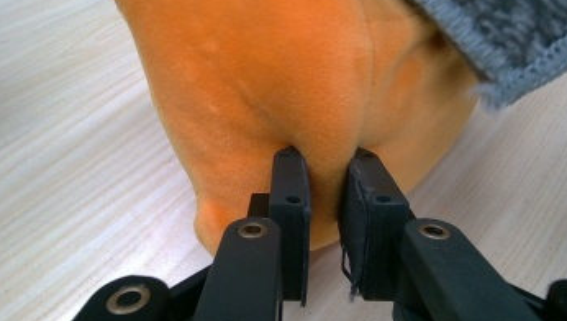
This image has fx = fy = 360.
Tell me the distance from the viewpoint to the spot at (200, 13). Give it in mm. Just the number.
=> 81
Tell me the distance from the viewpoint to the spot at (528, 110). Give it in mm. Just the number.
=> 183
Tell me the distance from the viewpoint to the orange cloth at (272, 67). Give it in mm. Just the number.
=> 83
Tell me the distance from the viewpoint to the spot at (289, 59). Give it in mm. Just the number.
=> 84
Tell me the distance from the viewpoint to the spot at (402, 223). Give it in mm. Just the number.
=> 74
